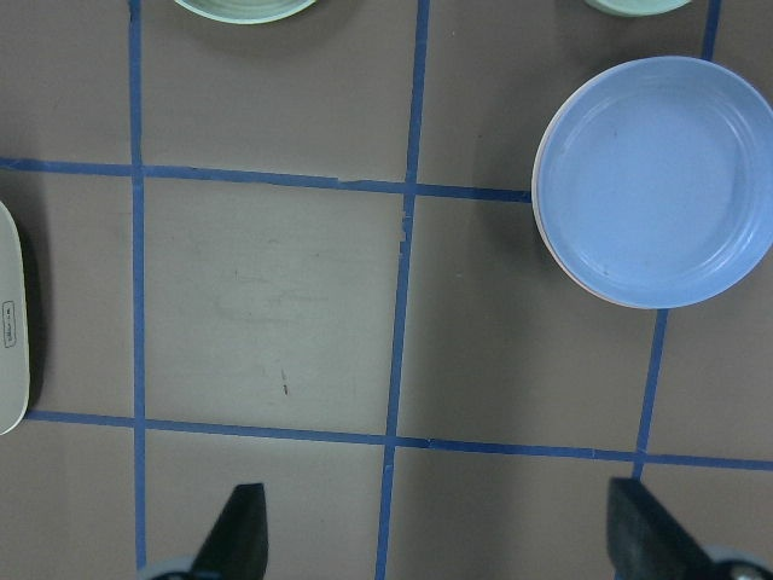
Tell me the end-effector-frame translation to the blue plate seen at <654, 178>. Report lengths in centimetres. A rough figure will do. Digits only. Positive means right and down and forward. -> [+22, -12, +34]
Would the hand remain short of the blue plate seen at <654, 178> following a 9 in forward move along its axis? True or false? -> true
